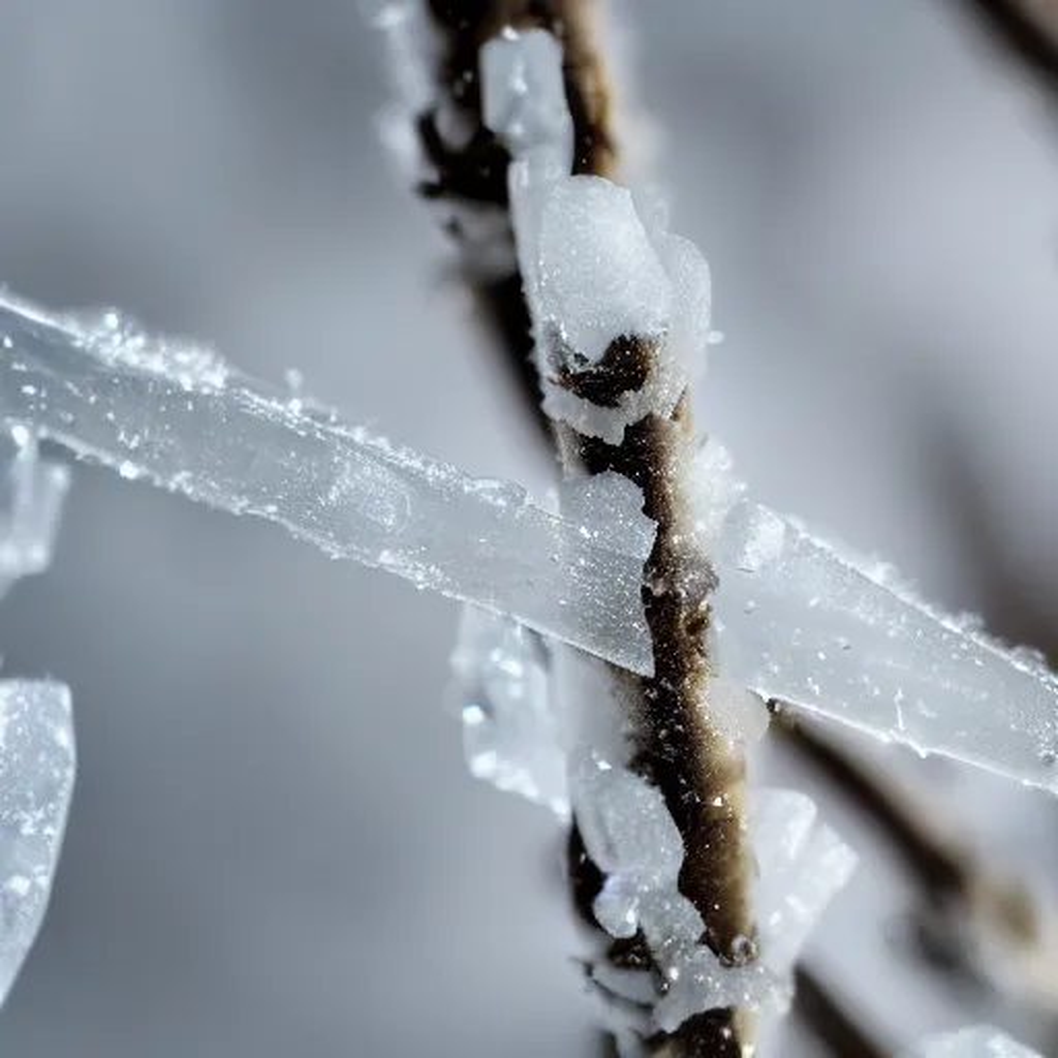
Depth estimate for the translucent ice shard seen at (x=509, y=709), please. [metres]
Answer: around 0.101 m
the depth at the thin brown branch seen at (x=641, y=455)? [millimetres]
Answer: around 83 mm
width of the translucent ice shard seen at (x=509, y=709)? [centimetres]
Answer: around 0.5 cm
